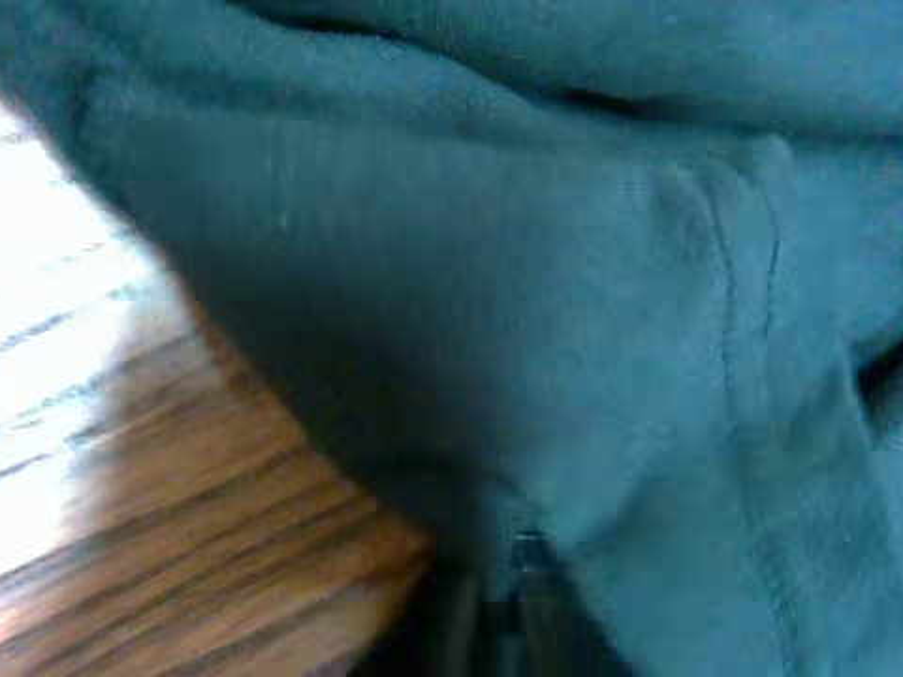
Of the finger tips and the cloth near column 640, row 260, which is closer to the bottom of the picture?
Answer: The finger tips.
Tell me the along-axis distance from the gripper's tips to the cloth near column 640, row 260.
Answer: Around 1.0 inches.
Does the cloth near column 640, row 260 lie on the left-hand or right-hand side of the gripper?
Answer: Right.
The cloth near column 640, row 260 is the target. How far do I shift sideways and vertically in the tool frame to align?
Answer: 0.9 inches right, 1.6 inches up.
